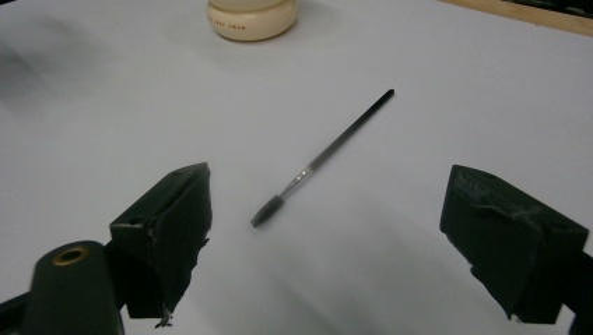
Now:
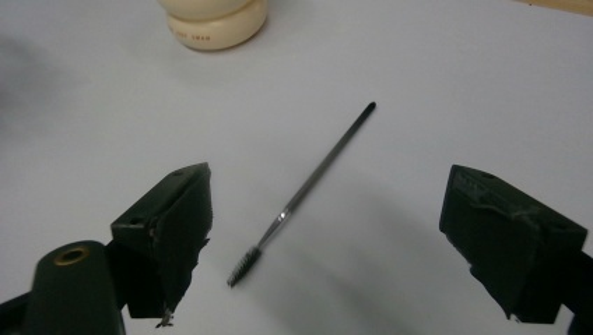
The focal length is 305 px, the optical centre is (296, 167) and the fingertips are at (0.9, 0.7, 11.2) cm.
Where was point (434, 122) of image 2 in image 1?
[446, 113]
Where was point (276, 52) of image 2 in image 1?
[303, 47]
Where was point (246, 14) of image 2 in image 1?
[280, 11]
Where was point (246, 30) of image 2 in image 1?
[278, 25]
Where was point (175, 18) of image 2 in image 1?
[214, 8]
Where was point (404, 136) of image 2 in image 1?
[419, 121]
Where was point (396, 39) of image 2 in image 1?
[414, 43]
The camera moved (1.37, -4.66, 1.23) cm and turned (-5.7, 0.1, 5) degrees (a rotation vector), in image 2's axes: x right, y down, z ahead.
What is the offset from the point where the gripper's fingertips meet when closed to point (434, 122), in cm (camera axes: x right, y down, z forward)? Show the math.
Match in image 1: (446, 113)
Lens distortion: small
Corrected for the turn = (446, 113) rotated by (5.7, -0.1, -5) degrees = (442, 68)
Shift in y = 68 - 122 = -54 px
Pixels from centre = 68 - 167 = -99 px
Depth = (focal length × move down - pixels from centre × move ahead) / shift = (305 × (-4.66) - (-99) × 1.23) / (-54) = (-1421.3 - (-121.77)) / (-54) = -1299.53 / (-54) = 24.1 cm
Right of the camera = (x - centre x) × depth / focal length = (434 - 296) × 24.1 / 305 = 10.9 cm
Down from the camera = (y - centre y) × depth / focal length = (122 - 167) × 24.1 / 305 = -3.6 cm
From the fingertips = (right, down, depth) - fingertips = (10.9, -3.6, 24.1) - (0.9, 0.7, 11.2) = (10.0, -4.3, 12.9) cm
Between the fingers? no
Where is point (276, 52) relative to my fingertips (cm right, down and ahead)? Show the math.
Match in image 1: (303, 47)
Lens distortion: small
Corrected for the turn = (303, 47) rotated by (5.7, -0.1, -5) degrees = (290, 10)
Shift in y = 10 - 52 = -42 px
Pixels from centre = 10 - 167 = -157 px
Depth = (focal length × move down - pixels from centre × move ahead) / shift = (305 × (-4.66) - (-157) × 1.23) / (-42) = (-1421.3 - (-193.11)) / (-42) = -1228.19 / (-42) = 29.2 cm
Right of the camera = (x - centre x) × depth / focal length = (276 - 296) × 29.2 / 305 = -1.9 cm
Down from the camera = (y - centre y) × depth / focal length = (52 - 167) × 29.2 / 305 = -11.0 cm
From the fingertips = (right, down, depth) - fingertips = (-1.9, -11.0, 29.2) - (0.9, 0.7, 11.2) = (-2.8, -11.7, 18.0) cm
Between the fingers? no
